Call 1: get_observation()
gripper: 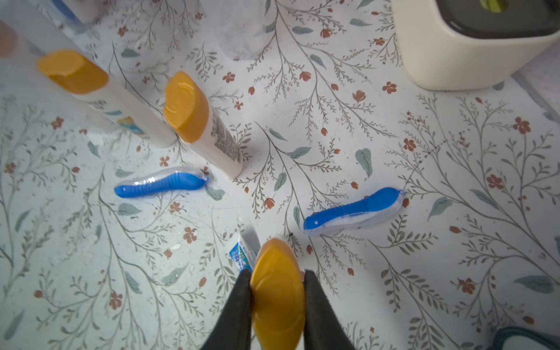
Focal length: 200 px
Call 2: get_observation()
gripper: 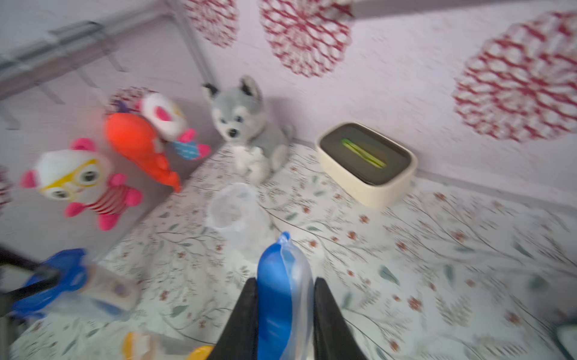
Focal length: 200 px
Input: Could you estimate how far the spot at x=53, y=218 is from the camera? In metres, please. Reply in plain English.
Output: Estimated at 0.481 m.
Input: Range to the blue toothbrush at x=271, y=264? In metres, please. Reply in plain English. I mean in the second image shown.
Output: The blue toothbrush at x=271, y=264 sits about 0.088 m away.
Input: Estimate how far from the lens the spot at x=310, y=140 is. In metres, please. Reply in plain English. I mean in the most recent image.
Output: It's roughly 0.593 m from the lens.
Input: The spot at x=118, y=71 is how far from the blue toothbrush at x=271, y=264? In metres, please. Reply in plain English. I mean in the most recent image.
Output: About 0.629 m apart.
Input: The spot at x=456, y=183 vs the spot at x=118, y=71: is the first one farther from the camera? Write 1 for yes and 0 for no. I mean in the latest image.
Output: 0
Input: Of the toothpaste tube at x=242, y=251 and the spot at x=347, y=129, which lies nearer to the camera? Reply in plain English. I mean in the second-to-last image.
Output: The closer one is the toothpaste tube at x=242, y=251.
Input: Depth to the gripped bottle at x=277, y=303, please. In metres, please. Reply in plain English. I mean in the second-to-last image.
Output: I'd estimate 0.085 m.
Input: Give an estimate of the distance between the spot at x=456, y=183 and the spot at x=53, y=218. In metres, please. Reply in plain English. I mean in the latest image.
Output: They're about 0.898 m apart.
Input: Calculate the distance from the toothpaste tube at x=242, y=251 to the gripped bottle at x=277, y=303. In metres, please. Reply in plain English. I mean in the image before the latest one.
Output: That's roughly 0.117 m.
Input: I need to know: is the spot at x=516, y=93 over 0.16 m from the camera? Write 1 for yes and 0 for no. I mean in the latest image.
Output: 1
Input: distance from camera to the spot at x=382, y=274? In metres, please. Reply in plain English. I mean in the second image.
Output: Estimated at 0.325 m.
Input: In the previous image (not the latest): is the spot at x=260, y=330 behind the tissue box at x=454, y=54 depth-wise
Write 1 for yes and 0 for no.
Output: 0
